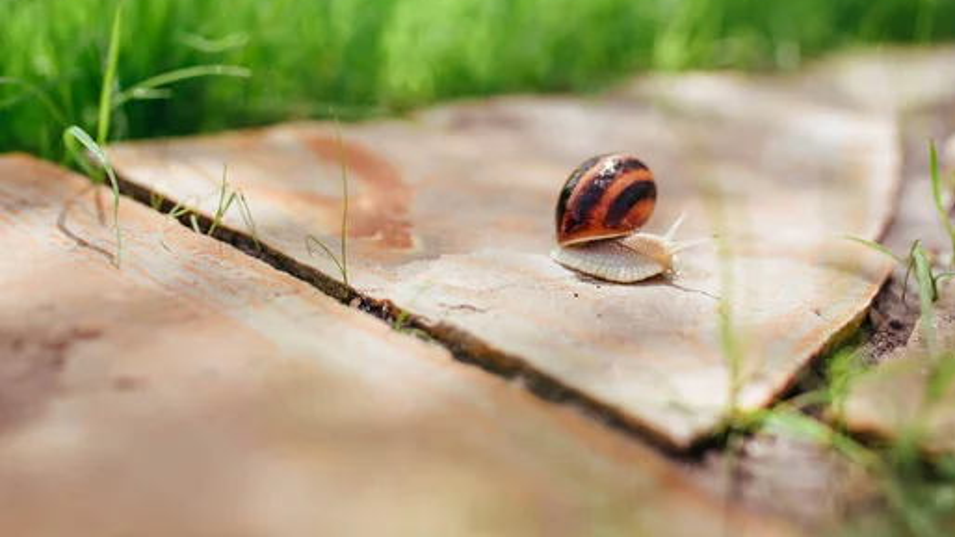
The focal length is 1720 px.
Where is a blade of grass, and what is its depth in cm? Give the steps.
Pixel: (116, 190)
Edge pixels: (75, 125), (119, 264)
Span in the image = √((119 - 75)² + (264 - 125)²) = 146 px
True span ≈ 4.9 cm
Distance = focal length × true span / span in the image = 1720 × 4.9 / 146 = 57.7 cm
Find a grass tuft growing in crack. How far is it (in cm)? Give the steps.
Pixel: (218, 216)
Edge pixels: (151, 205), (251, 214)
Span in the image = √((251 - 151)² + (214 - 205)²) = 100 px
True span ≈ 3.3 cm
Distance = focal length × true span / span in the image = 1720 × 3.3 / 100 = 56.8 cm
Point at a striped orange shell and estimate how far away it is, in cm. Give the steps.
Pixel: (604, 199)
Edge pixels: (558, 229), (649, 171)
Span in the image = √((649 - 558)² + (229 - 171)²) = 108 px
True span ≈ 3.6 cm
Distance = focal length × true span / span in the image = 1720 × 3.6 / 108 = 57.3 cm
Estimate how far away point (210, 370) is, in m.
0.46
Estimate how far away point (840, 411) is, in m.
0.46
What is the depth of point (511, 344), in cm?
48.4
